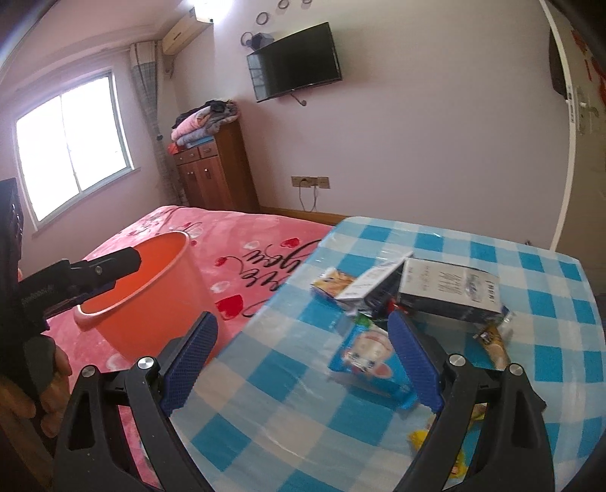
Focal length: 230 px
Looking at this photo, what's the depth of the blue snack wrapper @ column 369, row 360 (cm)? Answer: Maybe 21.4 cm.
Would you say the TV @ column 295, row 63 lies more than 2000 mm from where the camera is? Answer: No
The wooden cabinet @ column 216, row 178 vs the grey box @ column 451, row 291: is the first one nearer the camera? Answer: No
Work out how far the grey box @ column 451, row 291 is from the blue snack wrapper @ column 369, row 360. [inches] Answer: ~4.6 in
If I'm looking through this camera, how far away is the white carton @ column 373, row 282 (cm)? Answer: 27.5 cm or so.
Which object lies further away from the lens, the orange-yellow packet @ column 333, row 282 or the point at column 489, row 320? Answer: The orange-yellow packet @ column 333, row 282 is more distant.
